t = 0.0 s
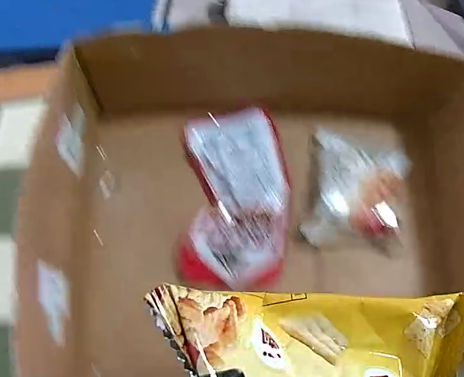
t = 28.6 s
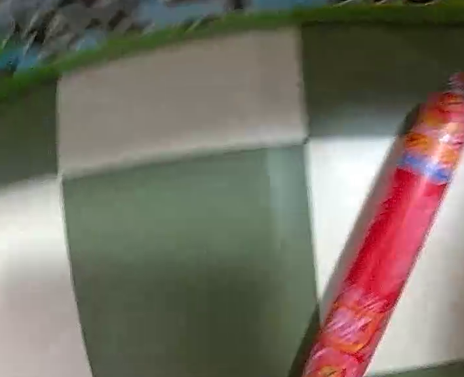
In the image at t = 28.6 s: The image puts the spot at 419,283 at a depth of 12.0cm.
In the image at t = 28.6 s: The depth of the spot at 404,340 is 12.0cm.
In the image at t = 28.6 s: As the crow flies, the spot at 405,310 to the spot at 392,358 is 1.8cm.
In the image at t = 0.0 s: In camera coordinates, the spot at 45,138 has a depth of 26.6cm.
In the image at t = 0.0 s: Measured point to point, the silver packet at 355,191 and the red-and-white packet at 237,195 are 9.8cm apart.
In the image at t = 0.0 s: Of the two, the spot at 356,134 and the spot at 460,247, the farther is the spot at 356,134.
